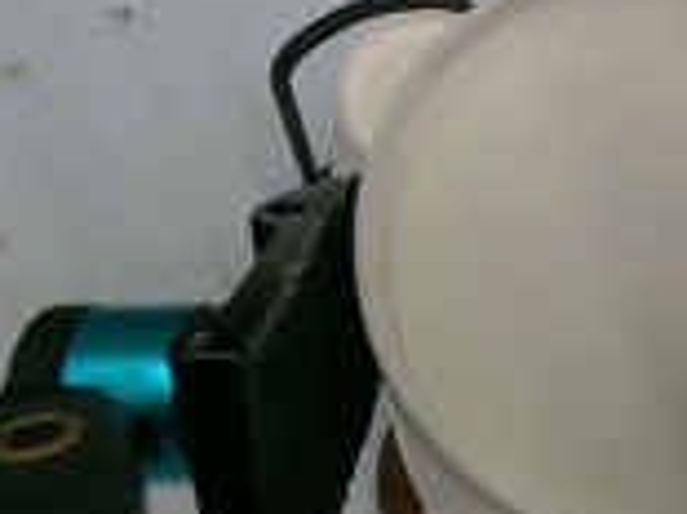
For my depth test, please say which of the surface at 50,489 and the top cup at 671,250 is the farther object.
The top cup at 671,250.
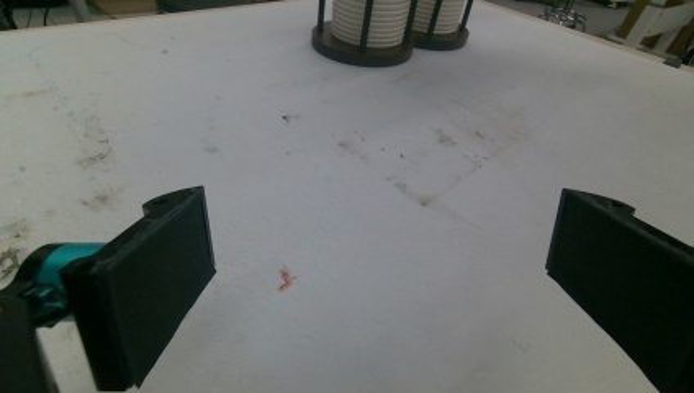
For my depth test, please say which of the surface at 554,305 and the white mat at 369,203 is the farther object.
The white mat at 369,203.
